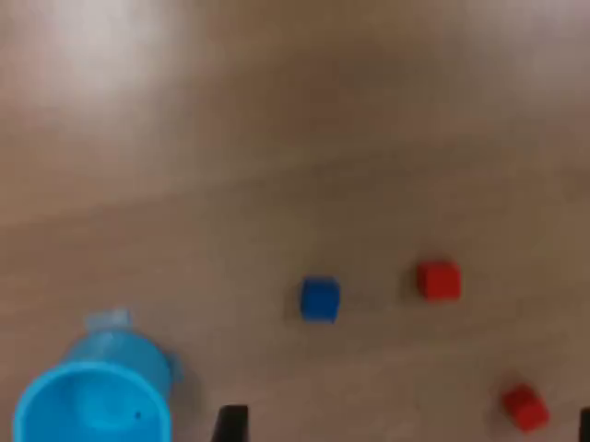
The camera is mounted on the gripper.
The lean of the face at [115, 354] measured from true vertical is 9°.
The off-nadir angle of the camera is 13°.
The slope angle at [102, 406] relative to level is 5°.
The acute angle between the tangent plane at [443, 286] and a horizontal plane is 2°.
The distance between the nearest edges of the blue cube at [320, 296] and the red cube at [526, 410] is 0.17 m.
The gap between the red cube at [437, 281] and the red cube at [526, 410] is 0.11 m.
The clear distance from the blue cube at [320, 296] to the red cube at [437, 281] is 0.06 m.
